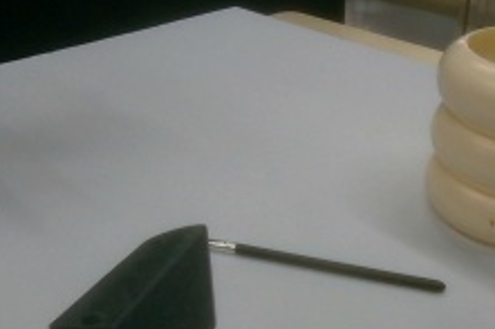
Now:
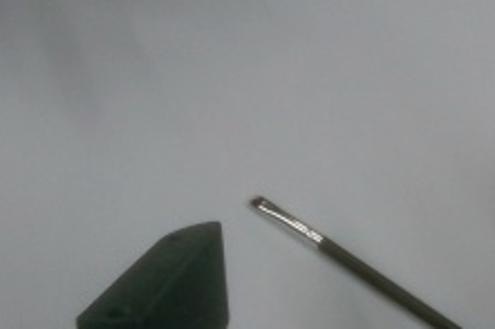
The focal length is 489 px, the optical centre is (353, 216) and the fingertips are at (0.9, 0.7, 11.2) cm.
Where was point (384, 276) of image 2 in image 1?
[286, 254]
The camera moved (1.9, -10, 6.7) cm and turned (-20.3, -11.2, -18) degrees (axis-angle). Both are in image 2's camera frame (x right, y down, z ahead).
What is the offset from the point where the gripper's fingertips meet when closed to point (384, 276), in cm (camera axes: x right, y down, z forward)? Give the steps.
Match in image 1: (286, 254)
Lens distortion: small
With the camera's turn undone = (286, 254) rotated by (20.3, 11.2, 18) degrees = (400, 72)
Disparity in y = 72 - 276 = -204 px
Pixels from centre = 72 - 216 = -144 px
Depth = (focal length * move down - pixels from centre * move ahead) / disparity = (489 * (-10) - (-144) * 6.7) / (-204) = (-4890 - (-964.8)) / (-204) = -3925.2 / (-204) = 19.2 cm
Right of the camera = (x - centre x) * depth / focal length = (384 - 353) * 19.2 / 489 = 1.2 cm
Down from the camera = (y - centre y) * depth / focal length = (276 - 216) * 19.2 / 489 = 2.4 cm
From the fingertips = (right, down, depth) - fingertips = (1.2, 2.4, 19.2) - (0.9, 0.7, 11.2) = (0.3, 1.7, 8.0) cm
Would closing now pinch that exact spot? no
